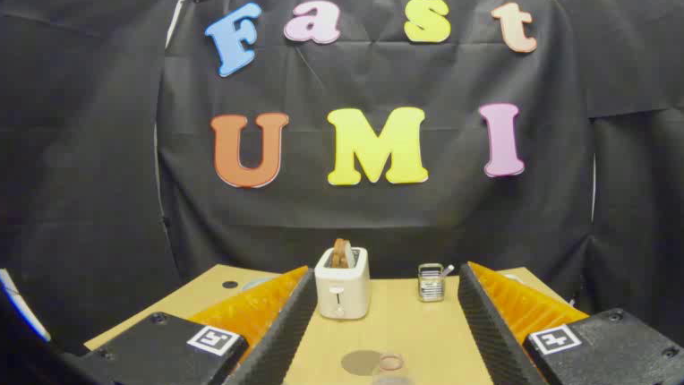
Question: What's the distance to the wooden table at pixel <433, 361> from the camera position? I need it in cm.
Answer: 47.7

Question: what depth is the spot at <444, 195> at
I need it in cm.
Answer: 97.4

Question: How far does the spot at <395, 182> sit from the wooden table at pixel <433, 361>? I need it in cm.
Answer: 68.1

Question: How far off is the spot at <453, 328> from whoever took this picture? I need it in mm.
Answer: 583

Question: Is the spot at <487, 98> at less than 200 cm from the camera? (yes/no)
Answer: Yes

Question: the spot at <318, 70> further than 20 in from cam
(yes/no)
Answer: Yes

